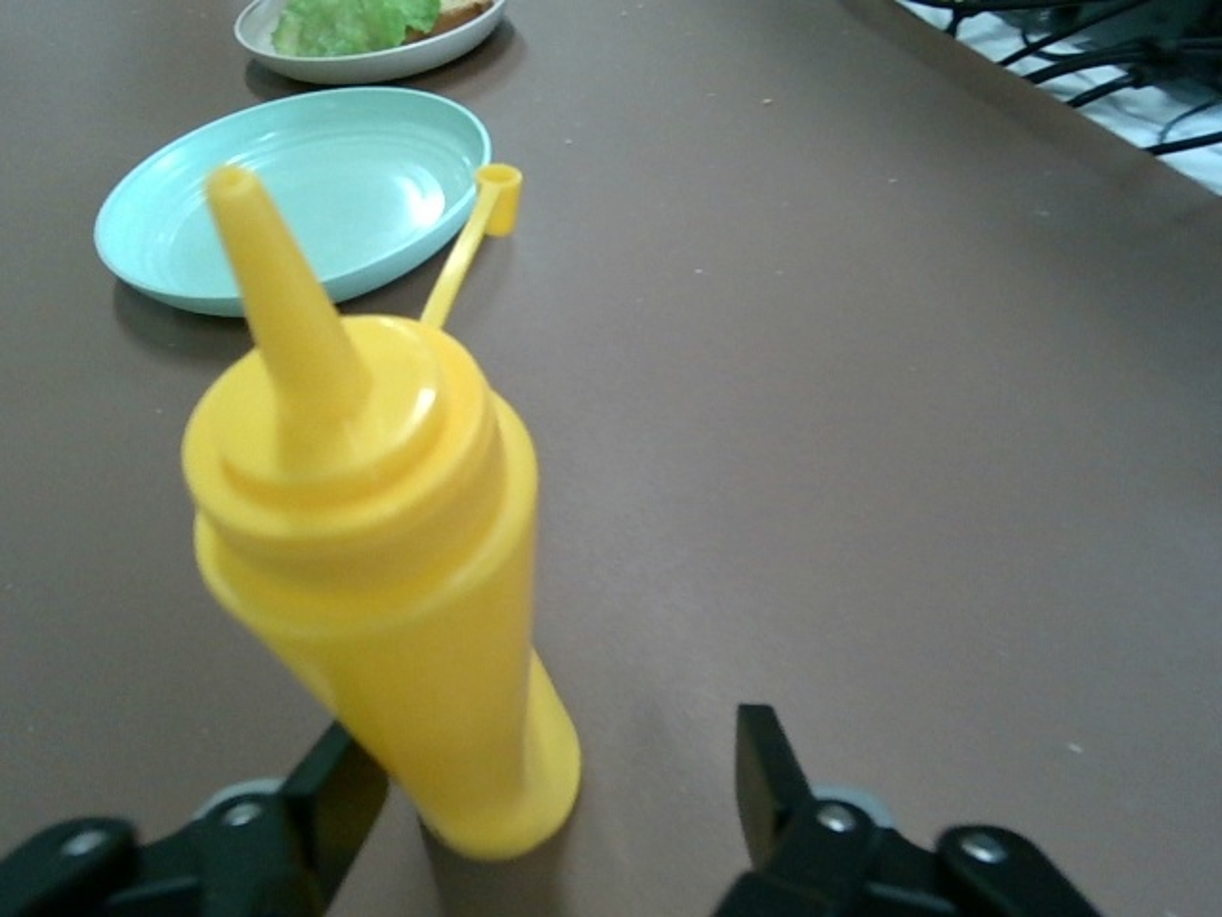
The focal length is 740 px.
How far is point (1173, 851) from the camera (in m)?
0.186
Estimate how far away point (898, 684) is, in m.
0.218
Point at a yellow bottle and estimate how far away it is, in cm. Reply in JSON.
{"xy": [363, 478], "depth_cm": 7.7}
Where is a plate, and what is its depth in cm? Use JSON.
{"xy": [367, 170], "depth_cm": 42.3}
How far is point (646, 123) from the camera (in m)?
0.444
